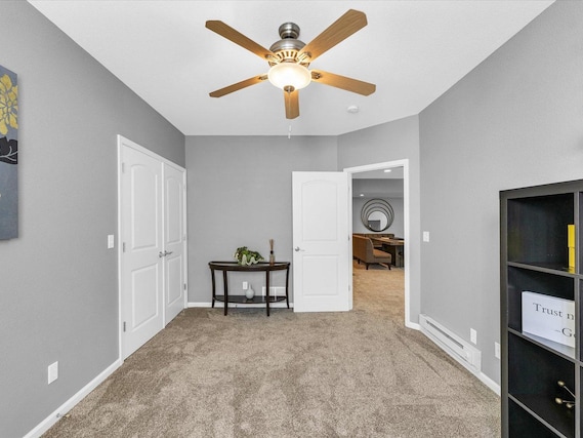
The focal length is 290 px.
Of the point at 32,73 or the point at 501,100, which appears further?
the point at 501,100

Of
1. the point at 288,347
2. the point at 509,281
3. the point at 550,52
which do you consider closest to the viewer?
the point at 509,281

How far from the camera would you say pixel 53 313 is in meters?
1.86

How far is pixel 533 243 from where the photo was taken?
150cm

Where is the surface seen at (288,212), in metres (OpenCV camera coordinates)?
(-0.05, -0.09, 4.32)

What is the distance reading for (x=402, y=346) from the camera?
9.74 feet

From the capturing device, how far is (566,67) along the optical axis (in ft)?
5.44

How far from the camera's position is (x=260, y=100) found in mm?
3046

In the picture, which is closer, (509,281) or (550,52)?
(509,281)

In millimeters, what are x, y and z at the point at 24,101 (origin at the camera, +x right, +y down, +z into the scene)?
(-1536, -676, 1664)

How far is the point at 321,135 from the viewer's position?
4324 millimetres

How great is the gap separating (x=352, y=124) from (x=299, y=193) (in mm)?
1132

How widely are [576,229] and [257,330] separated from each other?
9.71 feet

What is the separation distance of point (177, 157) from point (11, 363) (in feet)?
9.54

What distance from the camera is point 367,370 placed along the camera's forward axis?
249 cm

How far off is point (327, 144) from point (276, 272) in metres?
2.02

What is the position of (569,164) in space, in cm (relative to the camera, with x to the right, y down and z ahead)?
(153, -30, 165)

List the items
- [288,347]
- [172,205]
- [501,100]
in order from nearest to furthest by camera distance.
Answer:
[501,100] < [288,347] < [172,205]

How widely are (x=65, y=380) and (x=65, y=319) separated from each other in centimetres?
40

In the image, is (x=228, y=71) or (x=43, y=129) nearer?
(x=43, y=129)

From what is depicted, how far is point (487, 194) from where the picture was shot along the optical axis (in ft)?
7.60

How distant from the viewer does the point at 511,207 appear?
1.49 m

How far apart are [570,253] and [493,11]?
4.85 ft
